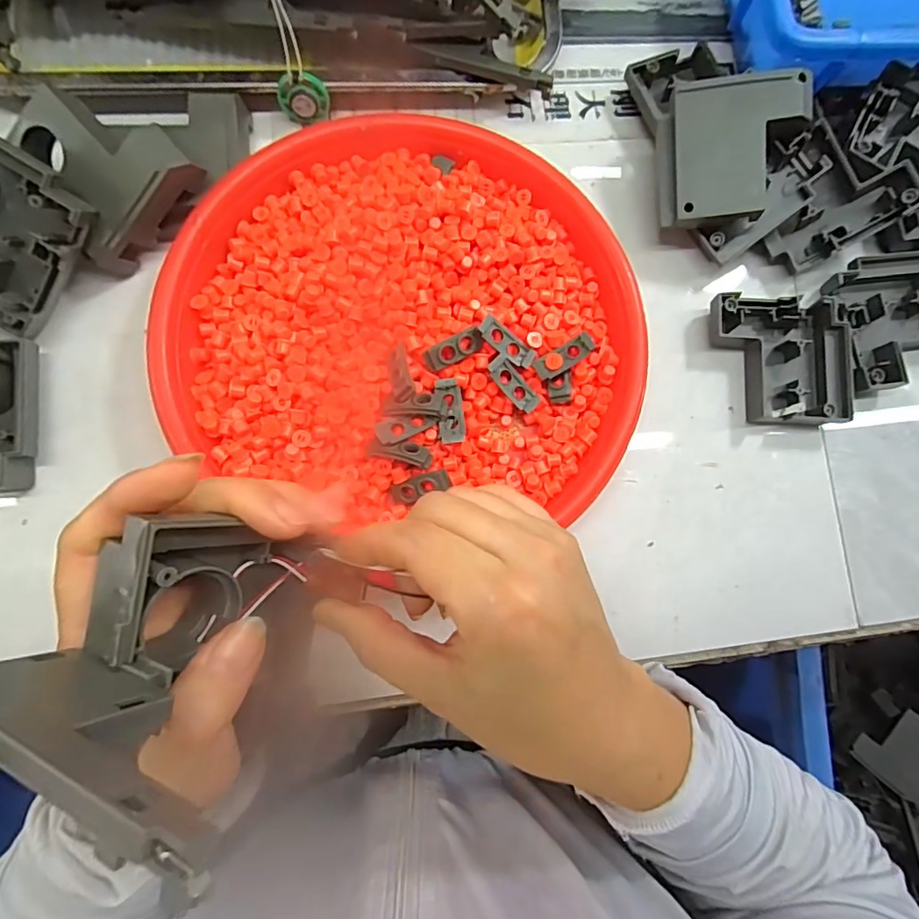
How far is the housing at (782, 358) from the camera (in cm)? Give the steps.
Endpoints: (712, 344), (853, 345)
Physical span ≈ 8.7 cm
Apparent span = √((853 − 712)² + (345 − 344)²) = 141 px
Focal length ≈ 530 px
Distance = focal length × physical span ÷ apparent span = 530 × 8.7 ÷ 141 = 32.7 cm
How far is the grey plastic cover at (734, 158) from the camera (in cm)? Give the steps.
Endpoints: (659, 121), (810, 121)
Physical span ≈ 8.6 cm
Apparent span = 810 − 659 = 151 px
Distance = focal length × physical span ÷ apparent span = 530 × 8.6 ÷ 151 = 30.2 cm
